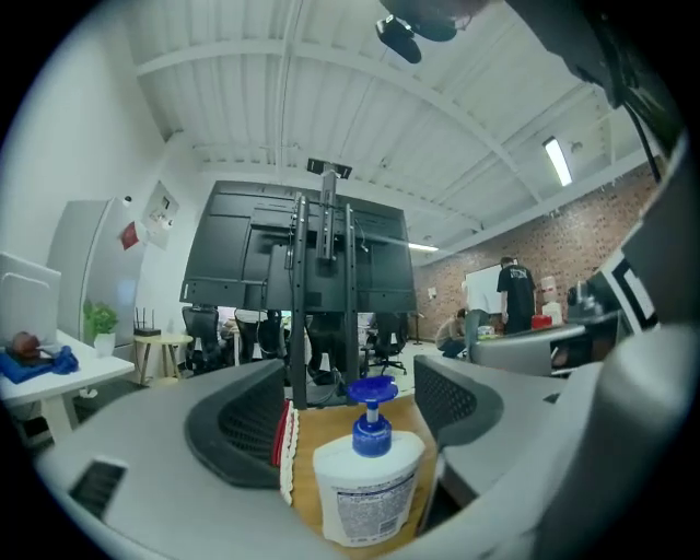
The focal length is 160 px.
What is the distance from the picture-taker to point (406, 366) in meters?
2.67

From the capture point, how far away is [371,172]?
2.20 m

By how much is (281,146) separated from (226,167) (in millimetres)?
856

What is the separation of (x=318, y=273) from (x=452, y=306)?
4.45m

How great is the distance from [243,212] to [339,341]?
1.22 meters

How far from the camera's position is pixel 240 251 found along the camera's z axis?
2.246ft

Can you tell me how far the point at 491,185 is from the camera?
7.038ft

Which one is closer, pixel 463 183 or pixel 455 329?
pixel 463 183

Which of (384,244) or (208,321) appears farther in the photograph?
(208,321)

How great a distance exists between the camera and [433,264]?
4.74m

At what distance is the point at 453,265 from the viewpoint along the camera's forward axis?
4.16 m

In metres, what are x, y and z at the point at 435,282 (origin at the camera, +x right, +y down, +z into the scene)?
(2.564, 0.130, 4.609)

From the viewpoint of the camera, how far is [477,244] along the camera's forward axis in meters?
3.56

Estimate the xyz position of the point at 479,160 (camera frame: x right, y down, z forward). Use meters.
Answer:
(1.875, -1.706, 1.724)

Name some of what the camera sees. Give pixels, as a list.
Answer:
- pump bottle (366, 487)

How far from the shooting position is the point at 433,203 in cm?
285.5

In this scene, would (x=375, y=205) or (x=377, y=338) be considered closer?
(x=375, y=205)

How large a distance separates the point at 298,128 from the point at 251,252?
1.78 meters
